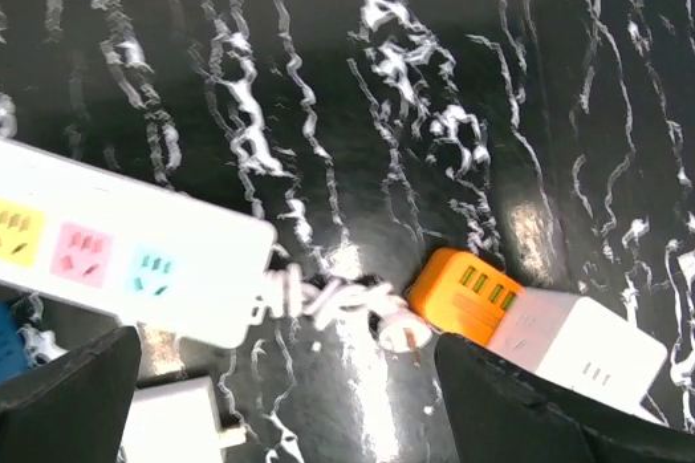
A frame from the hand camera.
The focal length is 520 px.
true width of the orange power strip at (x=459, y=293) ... 5.6 centimeters
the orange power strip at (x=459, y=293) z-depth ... 31.7 centimeters
